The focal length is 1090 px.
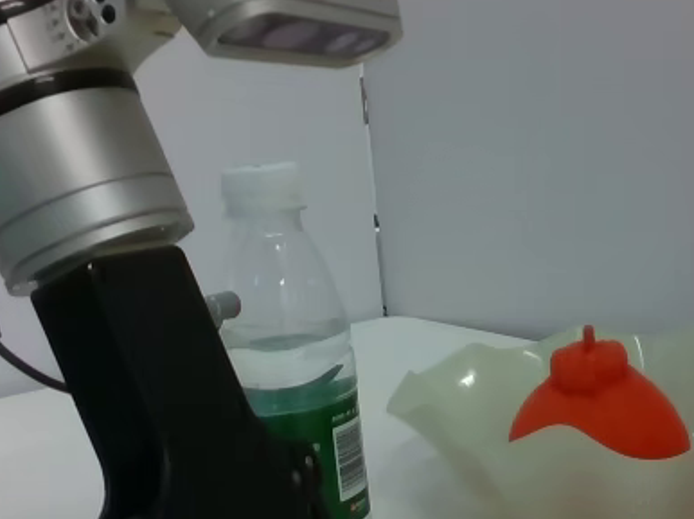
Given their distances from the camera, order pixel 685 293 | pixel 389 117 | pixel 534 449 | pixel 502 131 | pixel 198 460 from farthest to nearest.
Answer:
1. pixel 389 117
2. pixel 502 131
3. pixel 685 293
4. pixel 534 449
5. pixel 198 460

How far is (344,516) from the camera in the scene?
1.429 feet

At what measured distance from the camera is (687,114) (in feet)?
2.429

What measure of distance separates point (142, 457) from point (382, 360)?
588 mm

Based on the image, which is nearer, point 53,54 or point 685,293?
point 53,54

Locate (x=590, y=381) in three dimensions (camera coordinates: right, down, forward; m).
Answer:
(0.111, 0.056, 0.489)

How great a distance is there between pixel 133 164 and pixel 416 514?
286mm

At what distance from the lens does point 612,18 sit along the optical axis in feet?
2.569

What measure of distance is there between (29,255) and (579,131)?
0.603m

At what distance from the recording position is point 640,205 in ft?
2.572

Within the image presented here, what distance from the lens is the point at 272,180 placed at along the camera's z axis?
42.8 centimetres

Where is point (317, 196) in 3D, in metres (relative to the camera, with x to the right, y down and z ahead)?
(-0.027, -0.058, 1.014)

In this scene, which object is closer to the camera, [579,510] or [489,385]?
[579,510]

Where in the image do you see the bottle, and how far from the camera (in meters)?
(290,374), 0.423 meters

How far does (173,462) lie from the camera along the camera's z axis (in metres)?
0.278

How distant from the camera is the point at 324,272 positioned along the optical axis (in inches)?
17.52

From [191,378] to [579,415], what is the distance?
9.67 inches

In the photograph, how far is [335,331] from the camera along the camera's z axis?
43.5cm
